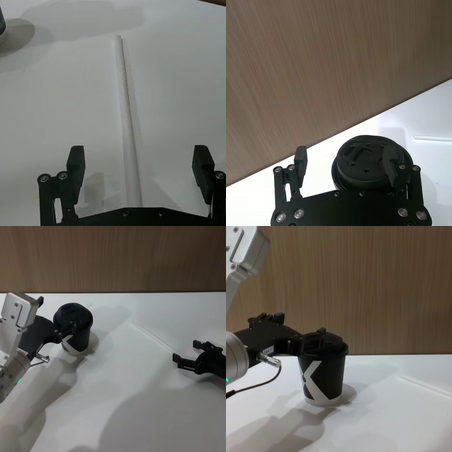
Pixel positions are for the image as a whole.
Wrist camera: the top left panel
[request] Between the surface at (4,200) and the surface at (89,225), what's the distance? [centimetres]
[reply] I get 10.6cm.
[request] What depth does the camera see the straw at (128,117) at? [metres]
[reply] Maybe 0.229m.
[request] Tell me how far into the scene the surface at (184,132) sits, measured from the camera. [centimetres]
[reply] That's 21.4cm.
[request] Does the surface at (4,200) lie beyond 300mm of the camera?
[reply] No.
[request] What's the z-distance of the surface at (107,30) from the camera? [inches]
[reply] 12.5in or so.
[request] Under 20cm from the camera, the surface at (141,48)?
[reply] No.
